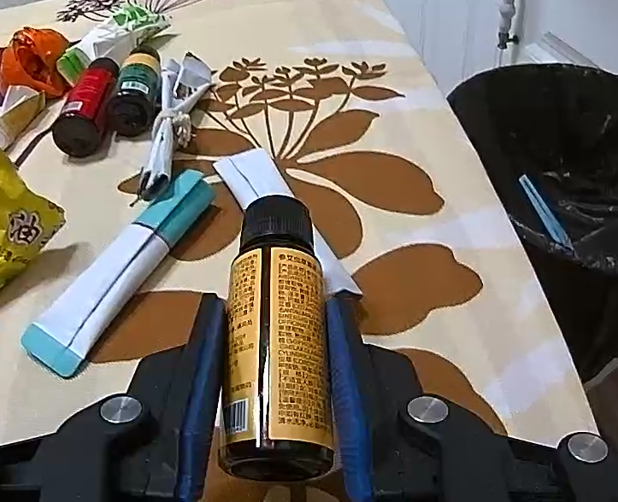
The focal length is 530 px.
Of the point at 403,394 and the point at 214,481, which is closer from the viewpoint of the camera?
the point at 403,394

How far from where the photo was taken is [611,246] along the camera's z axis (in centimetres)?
41.6

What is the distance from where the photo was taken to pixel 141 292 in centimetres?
17.1

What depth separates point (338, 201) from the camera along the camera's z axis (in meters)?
0.20

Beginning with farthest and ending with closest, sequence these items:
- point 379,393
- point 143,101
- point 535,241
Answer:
point 535,241 > point 143,101 > point 379,393

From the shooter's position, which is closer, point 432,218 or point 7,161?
point 7,161

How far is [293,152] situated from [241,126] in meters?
0.03

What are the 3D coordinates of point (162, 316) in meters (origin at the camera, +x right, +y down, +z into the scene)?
(-0.047, 0.022, 0.165)

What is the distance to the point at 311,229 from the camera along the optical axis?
0.14 m

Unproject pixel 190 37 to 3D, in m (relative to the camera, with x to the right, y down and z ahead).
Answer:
(-0.078, -0.139, 0.320)

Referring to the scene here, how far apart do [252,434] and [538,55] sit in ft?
2.28

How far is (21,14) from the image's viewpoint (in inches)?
15.51

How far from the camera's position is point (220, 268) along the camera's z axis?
179mm

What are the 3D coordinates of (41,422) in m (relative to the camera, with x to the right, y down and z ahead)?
(-0.077, 0.053, 0.136)

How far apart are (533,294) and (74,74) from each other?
261 millimetres

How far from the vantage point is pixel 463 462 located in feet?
0.22

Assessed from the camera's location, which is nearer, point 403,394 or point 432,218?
point 403,394

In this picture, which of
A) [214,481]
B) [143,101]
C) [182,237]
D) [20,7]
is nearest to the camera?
[214,481]

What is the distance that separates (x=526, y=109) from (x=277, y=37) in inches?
10.47

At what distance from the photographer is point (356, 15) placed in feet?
1.09

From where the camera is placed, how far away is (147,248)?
172mm

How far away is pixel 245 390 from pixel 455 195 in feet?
0.43

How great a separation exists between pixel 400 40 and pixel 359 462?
0.925 feet
